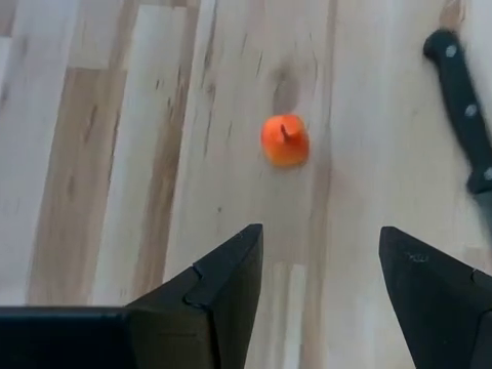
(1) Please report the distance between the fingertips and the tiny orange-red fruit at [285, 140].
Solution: Close to 90 mm.
